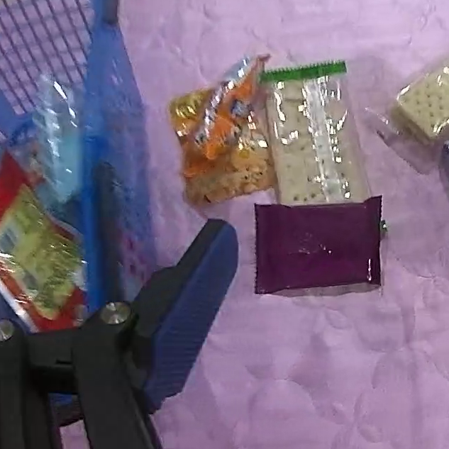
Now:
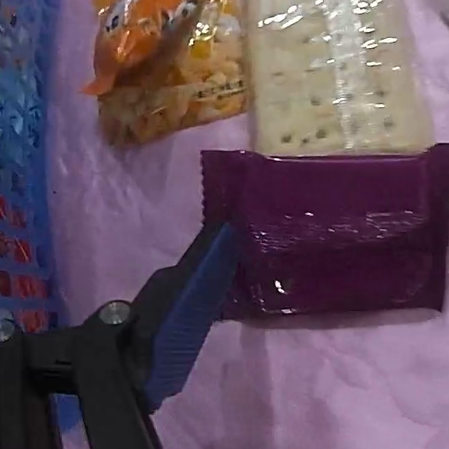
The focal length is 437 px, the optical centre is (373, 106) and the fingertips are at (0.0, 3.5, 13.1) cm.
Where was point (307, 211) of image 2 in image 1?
[307, 233]
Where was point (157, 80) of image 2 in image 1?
[221, 169]
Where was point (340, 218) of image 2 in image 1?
[324, 235]
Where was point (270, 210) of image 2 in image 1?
[289, 233]
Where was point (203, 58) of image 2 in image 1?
[246, 158]
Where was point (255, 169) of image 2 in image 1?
[281, 212]
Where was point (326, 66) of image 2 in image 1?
[314, 161]
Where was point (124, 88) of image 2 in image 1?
[201, 174]
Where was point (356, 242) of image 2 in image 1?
[332, 247]
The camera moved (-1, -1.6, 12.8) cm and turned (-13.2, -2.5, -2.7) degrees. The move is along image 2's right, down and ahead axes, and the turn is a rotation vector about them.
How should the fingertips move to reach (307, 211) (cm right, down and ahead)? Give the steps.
In image 1: (307, 233)
Lens distortion: small
With the camera's turn undone = (307, 233) rotated by (13.2, 2.5, 2.7) degrees = (325, 126)
Parallax in y = 126 - 211 = -85 px
Pixels from centre = 126 - 106 = 20 px
Depth = (focal length * move down - pixels from centre * move ahead) / parallax = (437 * (-1.6) - 20 * 12.8) / (-85) = (-699.2 - 256) / (-85) = -955.2 / (-85) = 11.2 cm
Right of the camera = (x - centre x) * depth / focal length = (307 - 373) * 11.2 / 437 = -1.7 cm
Down from the camera = (y - centre y) * depth / focal length = (211 - 106) * 11.2 / 437 = 2.7 cm
Offset = (right, down, depth) - fingertips = (-1.7, 2.7, 11.2) - (0.0, 3.5, 13.1) = (-1.7, -0.8, -1.9) cm
Between the fingers? maybe
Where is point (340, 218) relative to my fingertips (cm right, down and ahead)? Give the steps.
In image 1: (324, 235)
Lens distortion: small
With the camera's turn undone = (324, 235) rotated by (13.2, 2.5, 2.7) degrees = (341, 129)
Parallax in y = 129 - 218 = -89 px
Pixels from centre = 129 - 106 = 23 px
Depth = (focal length * move down - pixels from centre * move ahead) / parallax = (437 * (-1.6) - 23 * 12.8) / (-89) = (-699.2 - 294.4) / (-89) = -993.6 / (-89) = 11.2 cm
Right of the camera = (x - centre x) * depth / focal length = (340 - 373) * 11.2 / 437 = -0.8 cm
Down from the camera = (y - centre y) * depth / focal length = (218 - 106) * 11.2 / 437 = 2.9 cm
Offset = (right, down, depth) - fingertips = (-0.8, 2.9, 11.2) - (0.0, 3.5, 13.1) = (-0.8, -0.6, -1.9) cm
Between the fingers? yes
